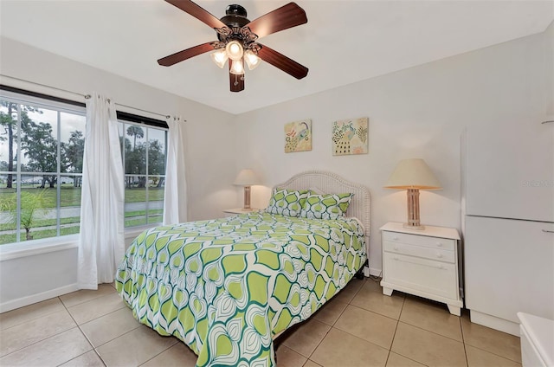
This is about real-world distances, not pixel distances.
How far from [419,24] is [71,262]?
4.05m

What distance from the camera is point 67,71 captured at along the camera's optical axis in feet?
7.93

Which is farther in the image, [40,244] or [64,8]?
[40,244]

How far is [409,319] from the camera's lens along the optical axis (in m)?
1.96

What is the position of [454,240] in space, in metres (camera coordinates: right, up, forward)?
(1.56, -0.50, 2.03)

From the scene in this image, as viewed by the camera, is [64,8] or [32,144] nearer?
[64,8]

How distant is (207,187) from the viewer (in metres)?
3.87

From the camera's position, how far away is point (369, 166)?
2936 millimetres

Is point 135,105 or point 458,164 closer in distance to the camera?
point 458,164

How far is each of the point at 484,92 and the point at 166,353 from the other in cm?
353

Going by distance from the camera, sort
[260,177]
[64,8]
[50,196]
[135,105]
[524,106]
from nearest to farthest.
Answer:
[64,8] → [524,106] → [50,196] → [135,105] → [260,177]

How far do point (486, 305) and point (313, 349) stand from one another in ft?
4.69

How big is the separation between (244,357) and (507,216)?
2106mm

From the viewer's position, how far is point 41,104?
7.68ft

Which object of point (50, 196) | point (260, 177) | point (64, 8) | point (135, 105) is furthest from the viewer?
point (260, 177)

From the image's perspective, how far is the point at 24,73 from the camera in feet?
7.16

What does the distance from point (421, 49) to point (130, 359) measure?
139 inches

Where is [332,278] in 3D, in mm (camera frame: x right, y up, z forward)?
(479, -812, 1976)

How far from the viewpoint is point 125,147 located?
3.00 metres

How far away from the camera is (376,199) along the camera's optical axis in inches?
113

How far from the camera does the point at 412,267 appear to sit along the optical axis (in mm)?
2207

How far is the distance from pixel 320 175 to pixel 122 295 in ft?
8.65

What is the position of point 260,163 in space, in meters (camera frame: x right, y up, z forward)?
(-0.30, 0.36, 4.04)
